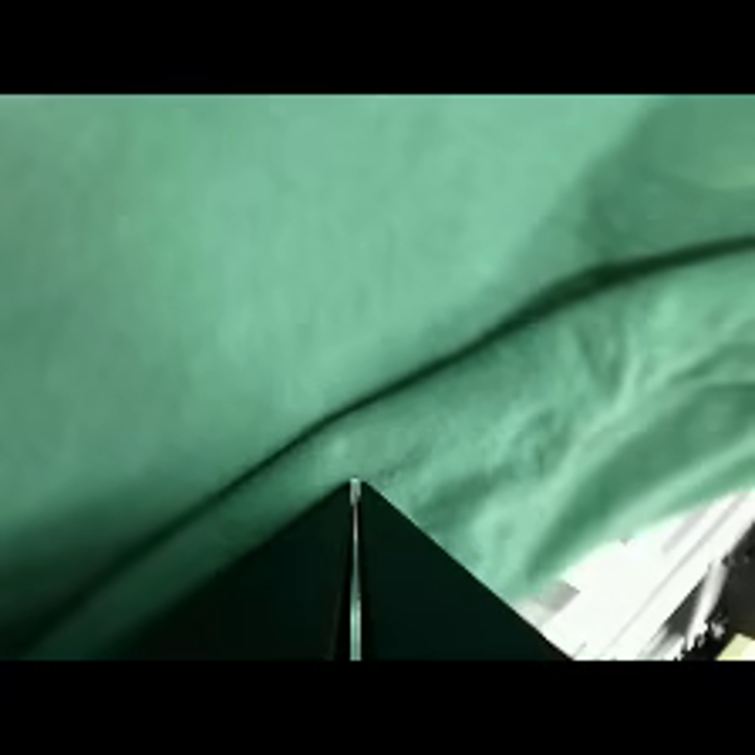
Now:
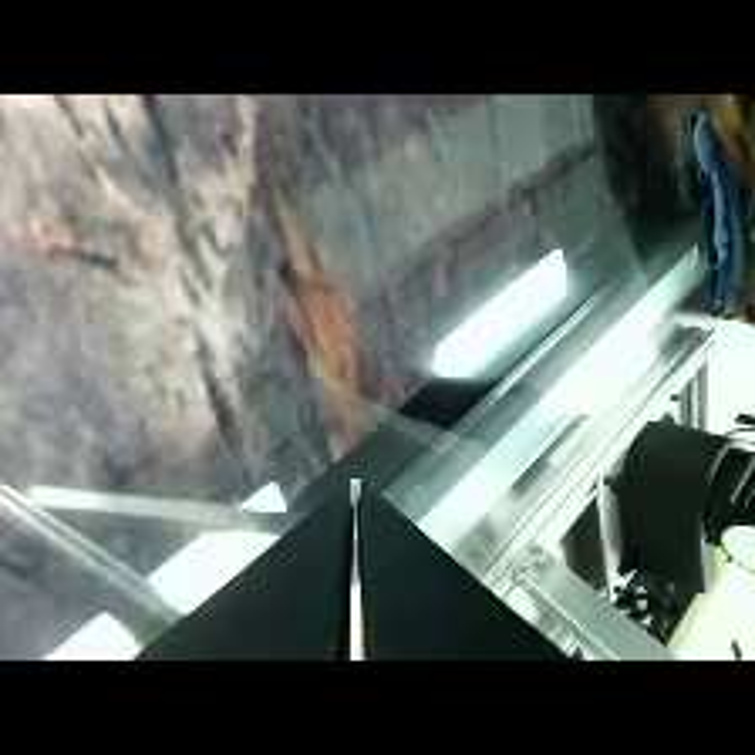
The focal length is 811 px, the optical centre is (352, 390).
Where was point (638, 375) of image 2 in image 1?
out of view
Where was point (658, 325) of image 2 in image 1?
out of view
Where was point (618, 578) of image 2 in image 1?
[703, 625]
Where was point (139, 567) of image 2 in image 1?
out of view
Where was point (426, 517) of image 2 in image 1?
hidden
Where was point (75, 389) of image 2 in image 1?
out of view
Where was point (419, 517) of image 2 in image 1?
hidden
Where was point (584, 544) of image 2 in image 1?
[674, 614]
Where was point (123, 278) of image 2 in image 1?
out of view
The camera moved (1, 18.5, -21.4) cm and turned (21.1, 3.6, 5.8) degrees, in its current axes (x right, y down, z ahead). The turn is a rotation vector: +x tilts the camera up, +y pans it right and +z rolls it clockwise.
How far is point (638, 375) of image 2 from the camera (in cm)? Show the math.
Match in image 1: out of view, so can't triangulate
Depth by eye ≈ 73.2 cm
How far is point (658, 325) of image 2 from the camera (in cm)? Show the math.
Match in image 1: out of view, so can't triangulate
Depth by eye ≈ 73.5 cm
